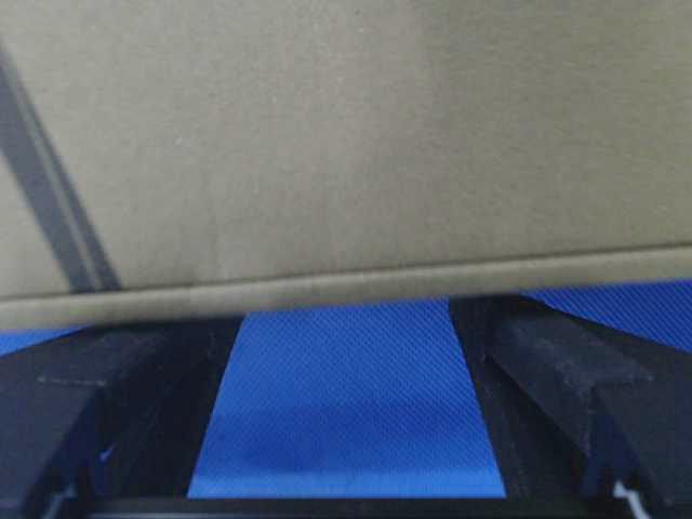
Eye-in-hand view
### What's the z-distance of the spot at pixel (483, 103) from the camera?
4.4 inches

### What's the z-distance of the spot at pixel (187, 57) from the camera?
4.4 inches

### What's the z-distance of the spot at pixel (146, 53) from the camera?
4.4 inches

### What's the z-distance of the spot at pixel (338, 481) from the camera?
7.9 inches

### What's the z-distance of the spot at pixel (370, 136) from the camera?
4.5 inches

